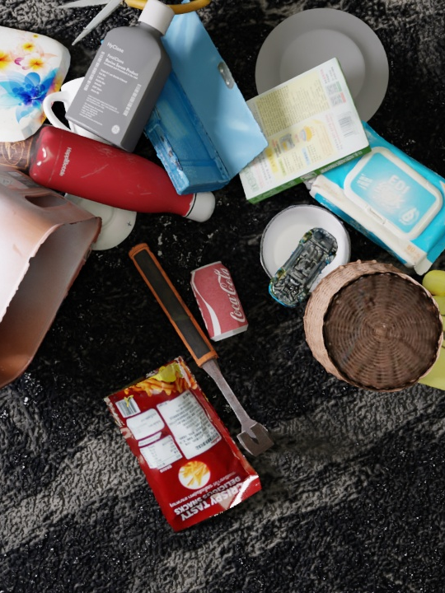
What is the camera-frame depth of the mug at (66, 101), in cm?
98.4
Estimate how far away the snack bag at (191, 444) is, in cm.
98.7
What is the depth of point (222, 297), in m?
0.965
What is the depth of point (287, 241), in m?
0.950
